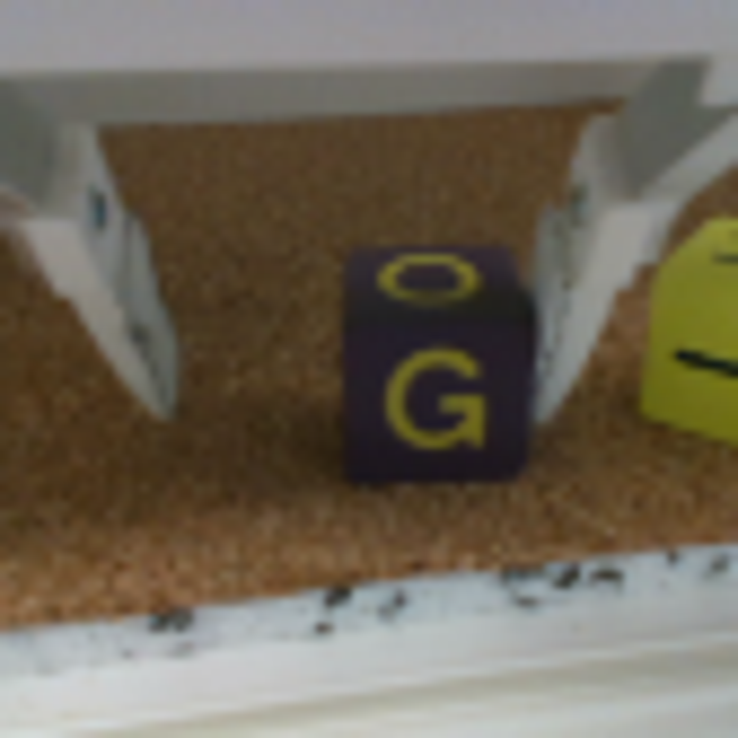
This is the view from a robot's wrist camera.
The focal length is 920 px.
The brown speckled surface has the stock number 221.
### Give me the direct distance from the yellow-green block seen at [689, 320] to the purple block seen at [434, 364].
The distance is about 0.055 m.

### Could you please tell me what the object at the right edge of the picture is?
It is a yellow-green block with black markings, only partly in view.

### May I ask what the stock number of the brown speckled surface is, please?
Its stock number is 221.

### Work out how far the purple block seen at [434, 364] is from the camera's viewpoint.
Its depth is about 0.172 m.

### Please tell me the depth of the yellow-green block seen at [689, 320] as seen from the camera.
Somewhere near 0.188 m.

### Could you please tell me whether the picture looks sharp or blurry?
The picture looks rather blurry, with soft edges and little fine detail.

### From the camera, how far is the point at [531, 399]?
About 0.179 m from the camera.

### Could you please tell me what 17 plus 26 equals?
17 plus 26 equals 43.

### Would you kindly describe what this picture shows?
A dark purple cube with yellow letters sits on a brown, cork-like surface between two pale gripper fingers, with part of a yellow-green block to the right.

